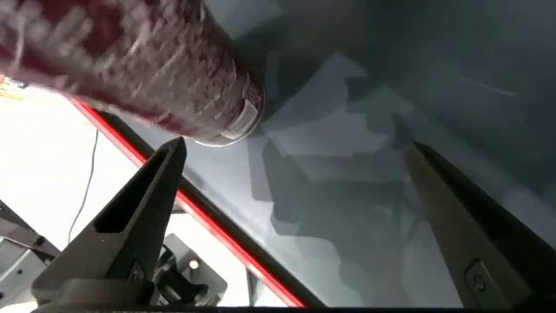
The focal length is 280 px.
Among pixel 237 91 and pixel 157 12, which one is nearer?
pixel 157 12

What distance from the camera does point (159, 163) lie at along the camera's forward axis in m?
0.105

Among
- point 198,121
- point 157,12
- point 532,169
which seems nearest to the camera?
point 157,12

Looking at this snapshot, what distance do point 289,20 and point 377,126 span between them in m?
0.105

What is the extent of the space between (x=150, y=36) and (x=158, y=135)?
0.502 feet

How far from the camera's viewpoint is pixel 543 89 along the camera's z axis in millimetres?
193

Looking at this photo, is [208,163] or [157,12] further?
[208,163]

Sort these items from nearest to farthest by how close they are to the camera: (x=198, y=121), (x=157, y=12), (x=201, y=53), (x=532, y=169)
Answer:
(x=157, y=12)
(x=201, y=53)
(x=198, y=121)
(x=532, y=169)

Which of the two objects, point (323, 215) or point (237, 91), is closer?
point (237, 91)

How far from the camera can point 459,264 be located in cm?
8.7

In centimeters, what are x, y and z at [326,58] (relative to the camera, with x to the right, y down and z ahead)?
(3.7, -7.3, 21.2)

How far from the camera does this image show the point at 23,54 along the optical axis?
0.202 ft

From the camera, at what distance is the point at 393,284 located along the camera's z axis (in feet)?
0.631

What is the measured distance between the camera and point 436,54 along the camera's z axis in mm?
204

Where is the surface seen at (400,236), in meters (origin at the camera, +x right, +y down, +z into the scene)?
(0.086, 0.056, 0.195)

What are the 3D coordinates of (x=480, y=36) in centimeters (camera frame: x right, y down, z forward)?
(14.6, -8.5, 20.0)

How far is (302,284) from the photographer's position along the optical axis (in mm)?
199

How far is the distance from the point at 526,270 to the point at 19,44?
12.3cm

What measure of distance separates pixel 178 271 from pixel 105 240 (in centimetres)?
97.6

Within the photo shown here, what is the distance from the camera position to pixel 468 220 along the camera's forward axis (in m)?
0.082

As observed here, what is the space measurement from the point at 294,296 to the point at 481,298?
0.143m

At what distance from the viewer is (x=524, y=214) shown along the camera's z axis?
0.188m

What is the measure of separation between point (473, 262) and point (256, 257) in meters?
0.149
